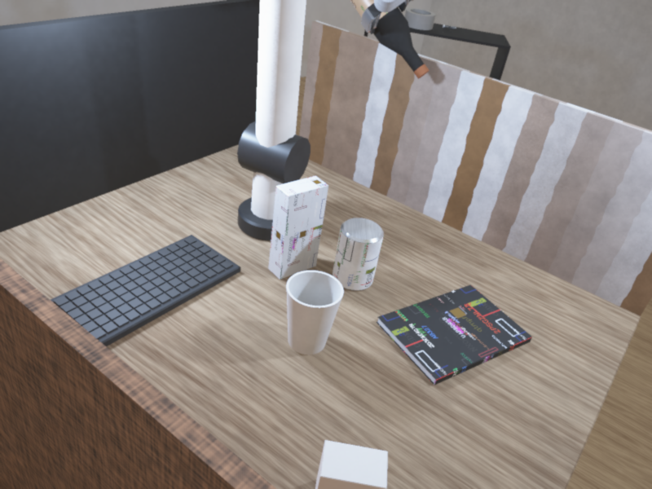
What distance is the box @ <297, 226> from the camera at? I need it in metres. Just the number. 0.935
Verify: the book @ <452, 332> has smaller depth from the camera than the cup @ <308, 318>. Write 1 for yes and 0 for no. 0
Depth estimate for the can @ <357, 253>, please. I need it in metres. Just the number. 0.934
